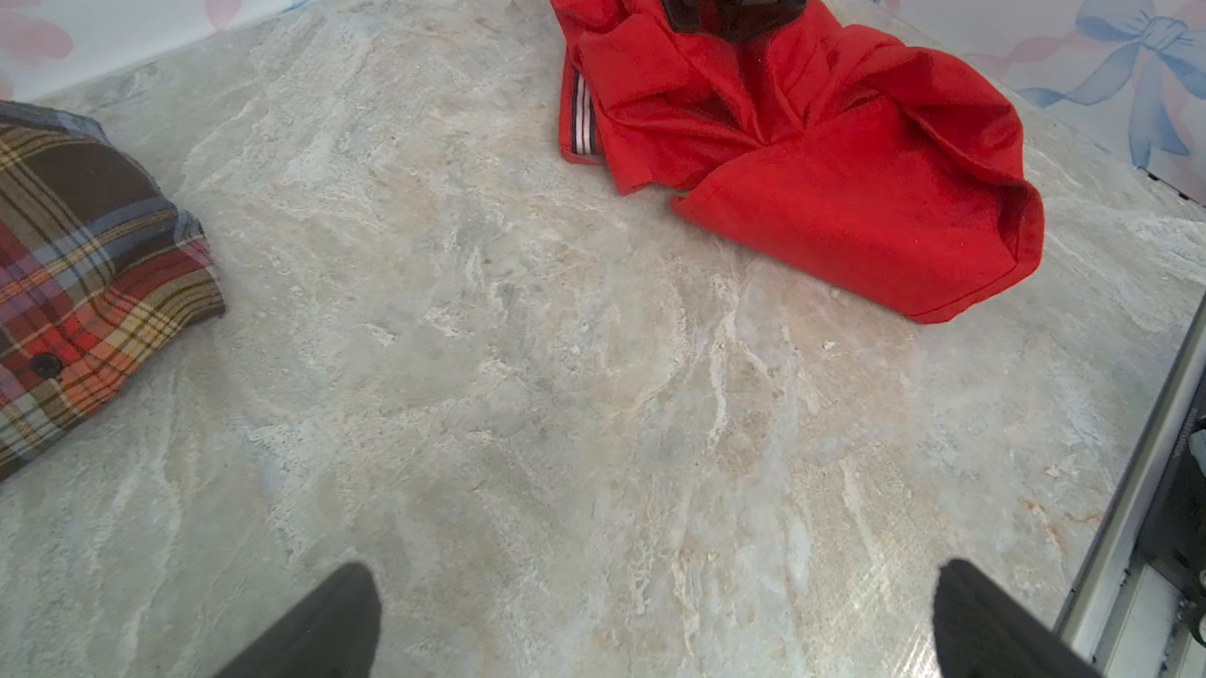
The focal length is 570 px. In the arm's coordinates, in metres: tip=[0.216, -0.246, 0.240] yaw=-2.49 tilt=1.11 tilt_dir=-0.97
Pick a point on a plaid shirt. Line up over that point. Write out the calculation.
Plaid shirt: pixel (29, 265)
Spot straight below the gripper: (604, 675)
Gap right in the image ≈ -0.293 m
Gap up in the image ≈ 0.154 m
Image right, in the arm's axes = (cos(yaw), sin(yaw)) = (cos(-2.49), sin(-2.49)) = (-0.795, -0.606)
Image up, in the arm's axes = (-sin(yaw), cos(yaw)) = (0.606, -0.795)
Move = gap right × image right + gap up × image up = -0.293 × (-0.795, -0.606) + 0.154 × (0.606, -0.795) = (0.326, 0.055) m
Goal = tip + move = (0.216, -0.246) + (0.326, 0.055) = (0.542, -0.191) m
Distance to move = √(0.326² + 0.055²) = 0.331 m
Lined up to begin with (within 0.02 m)? 0.331 ≥ 0.02, so no
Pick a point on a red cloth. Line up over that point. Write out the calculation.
Red cloth: pixel (836, 145)
Spot straight below the gripper: (604, 675)
Gap right in the image ≈ 0.157 m
Gap up in the image ≈ 0.305 m
Image right, in the arm's axes = (cos(yaw), sin(yaw)) = (cos(-2.49), sin(-2.49)) = (-0.795, -0.606)
Image up, in the arm's axes = (-sin(yaw), cos(yaw)) = (0.606, -0.795)
Move = gap right × image right + gap up × image up = 0.157 × (-0.795, -0.606) + 0.305 × (0.606, -0.795) = (0.060, -0.338) m
Goal = tip + move = (0.216, -0.246) + (0.060, -0.338) = (0.276, -0.584) m
Distance to move = √(0.060² + (-0.338)²) = 0.343 m
Lined up to begin with (within 0.02 m)? 0.343 ≥ 0.02, so no
